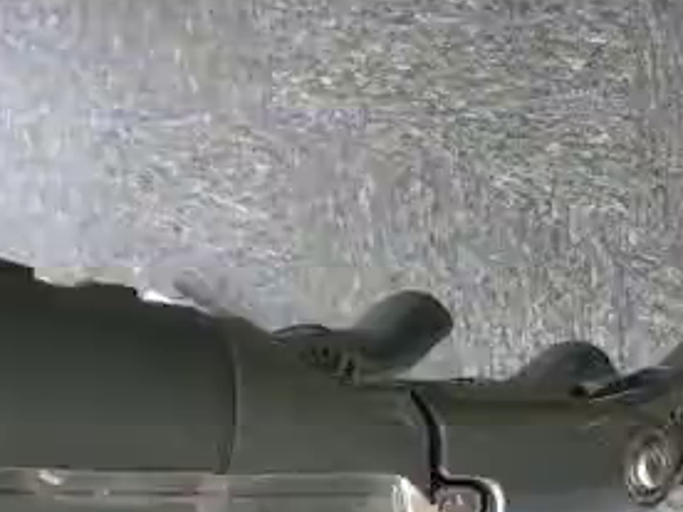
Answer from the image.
(1) Distance from camera to pixel (176, 278): does it exceed 100 cm?
a. No
b. Yes
Solution: b.
(2) How far off is pixel (80, 72) from whoever took this picture?
a. 76.3 cm
b. 147.5 cm
Solution: b.
(3) Order pixel (327, 176) and pixel (412, 85) by distance to the camera: which is closest?
a. pixel (412, 85)
b. pixel (327, 176)
Solution: a.
(4) am i right that pixel (501, 102) is further from camera than pixel (256, 107)
a. Yes
b. No
Solution: b.
(5) 100 cm — is pixel (592, 6) closer than that to the camera?
a. Yes
b. No
Solution: a.
(6) Length of the straight line joining pixel (176, 278) and pixel (592, 6)?
a. 50.6 cm
b. 78.9 cm
Solution: b.
